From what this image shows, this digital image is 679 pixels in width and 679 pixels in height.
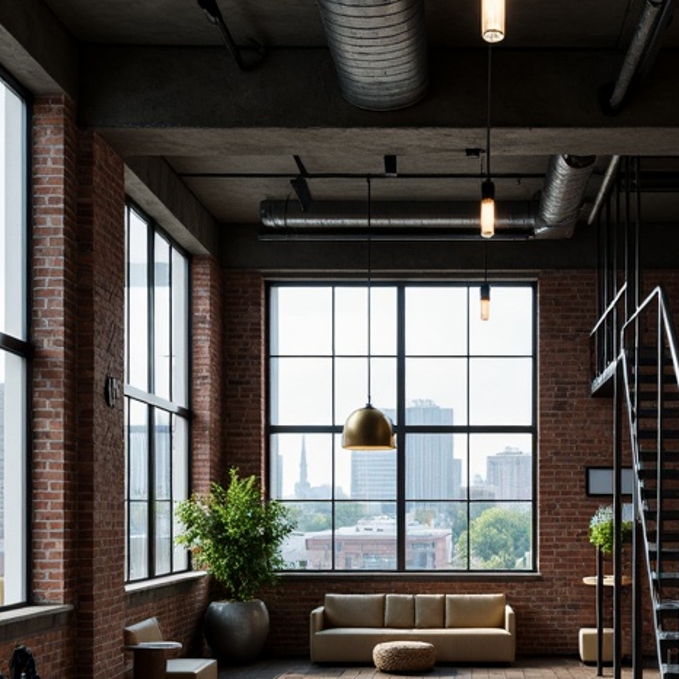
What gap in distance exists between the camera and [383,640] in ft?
34.6

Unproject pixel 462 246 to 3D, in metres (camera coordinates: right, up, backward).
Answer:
(1.23, 0.90, -11.60)

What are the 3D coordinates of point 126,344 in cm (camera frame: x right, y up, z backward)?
(-149, -6, -858)

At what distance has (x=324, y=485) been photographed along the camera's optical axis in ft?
38.8

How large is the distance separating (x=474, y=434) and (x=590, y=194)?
2683 millimetres

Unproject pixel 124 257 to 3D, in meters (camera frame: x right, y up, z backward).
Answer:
(-1.43, 0.54, -8.30)

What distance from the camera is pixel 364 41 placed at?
19.7 feet

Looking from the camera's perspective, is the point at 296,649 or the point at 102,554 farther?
the point at 296,649

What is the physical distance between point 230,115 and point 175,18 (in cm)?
62

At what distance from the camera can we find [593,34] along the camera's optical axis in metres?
6.97

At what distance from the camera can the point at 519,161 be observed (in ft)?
31.3

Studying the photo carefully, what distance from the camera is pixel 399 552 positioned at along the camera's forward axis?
11.6 meters

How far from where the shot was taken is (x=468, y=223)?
10759mm

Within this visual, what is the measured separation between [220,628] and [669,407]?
446 cm

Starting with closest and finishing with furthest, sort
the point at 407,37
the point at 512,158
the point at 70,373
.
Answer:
the point at 407,37, the point at 70,373, the point at 512,158

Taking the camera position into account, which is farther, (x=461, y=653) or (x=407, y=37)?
(x=461, y=653)

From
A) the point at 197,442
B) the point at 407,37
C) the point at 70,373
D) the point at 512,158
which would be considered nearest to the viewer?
the point at 407,37

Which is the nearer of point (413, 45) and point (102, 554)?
point (413, 45)

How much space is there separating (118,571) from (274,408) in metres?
4.34

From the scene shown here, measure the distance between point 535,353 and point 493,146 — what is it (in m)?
4.18

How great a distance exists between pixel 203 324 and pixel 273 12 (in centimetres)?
511

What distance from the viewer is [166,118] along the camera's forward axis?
7445 millimetres

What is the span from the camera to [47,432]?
7.16 meters
